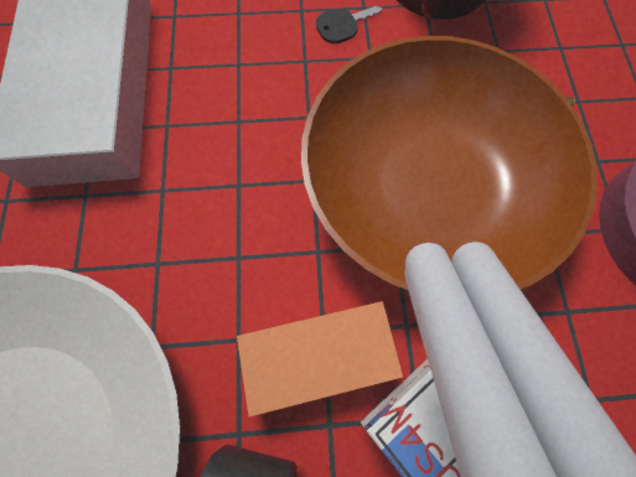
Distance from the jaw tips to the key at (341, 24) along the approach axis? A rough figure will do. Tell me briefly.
Approx. 210 millimeters.
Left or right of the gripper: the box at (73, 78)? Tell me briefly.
From what I can see, left.
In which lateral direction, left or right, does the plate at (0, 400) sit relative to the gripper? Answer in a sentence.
Pretty sure it's left.
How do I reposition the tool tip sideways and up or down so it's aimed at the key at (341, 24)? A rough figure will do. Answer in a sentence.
Move 27 millimeters to the left and 64 millimeters up.
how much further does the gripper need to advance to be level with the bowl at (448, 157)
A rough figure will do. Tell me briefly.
Approx. 139 millimeters.
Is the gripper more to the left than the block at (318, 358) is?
no
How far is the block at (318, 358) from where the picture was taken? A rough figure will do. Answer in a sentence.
I'd estimate 199 millimeters.
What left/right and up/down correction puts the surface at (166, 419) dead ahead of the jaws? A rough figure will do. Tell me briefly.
Roughly 106 millimeters to the left and 92 millimeters down.
